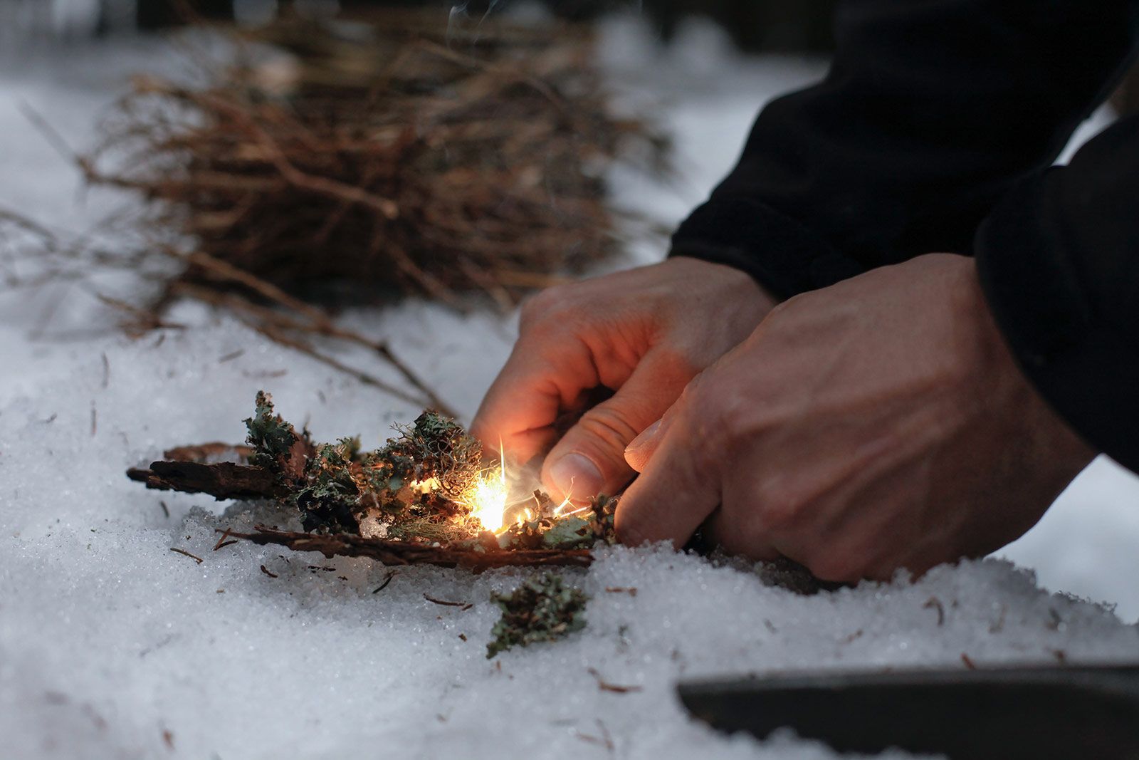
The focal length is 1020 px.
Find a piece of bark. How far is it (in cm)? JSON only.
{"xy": [417, 549], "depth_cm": 27.2}
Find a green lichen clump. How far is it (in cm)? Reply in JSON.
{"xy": [406, 486], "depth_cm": 29.9}
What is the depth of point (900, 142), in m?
0.351
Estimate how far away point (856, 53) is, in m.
0.355
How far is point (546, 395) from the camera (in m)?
0.356
